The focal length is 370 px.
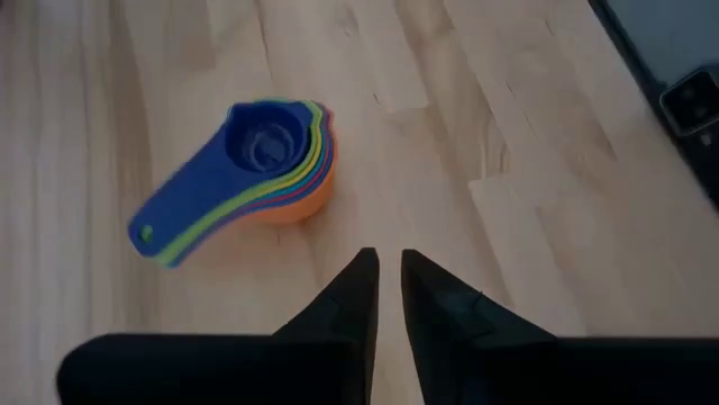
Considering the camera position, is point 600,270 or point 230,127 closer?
point 230,127

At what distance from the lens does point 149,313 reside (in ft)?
0.850

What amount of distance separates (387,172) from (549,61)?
0.652 feet

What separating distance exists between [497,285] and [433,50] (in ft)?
0.729

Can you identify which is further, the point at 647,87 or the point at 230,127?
the point at 647,87

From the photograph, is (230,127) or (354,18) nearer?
(230,127)

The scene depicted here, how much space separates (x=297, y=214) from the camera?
0.263 m

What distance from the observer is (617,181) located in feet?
1.002

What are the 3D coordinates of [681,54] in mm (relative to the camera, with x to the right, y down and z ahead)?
(282, -134, 318)

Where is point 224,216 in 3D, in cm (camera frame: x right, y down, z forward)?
(-8.3, 0.6, 21.8)

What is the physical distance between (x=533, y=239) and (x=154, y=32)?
1.270 feet

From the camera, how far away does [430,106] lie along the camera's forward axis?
0.324m

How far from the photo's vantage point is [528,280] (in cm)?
27.6

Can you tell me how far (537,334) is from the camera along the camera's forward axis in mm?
61

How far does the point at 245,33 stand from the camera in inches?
13.57

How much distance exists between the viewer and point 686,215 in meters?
0.297

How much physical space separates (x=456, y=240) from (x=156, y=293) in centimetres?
22.8
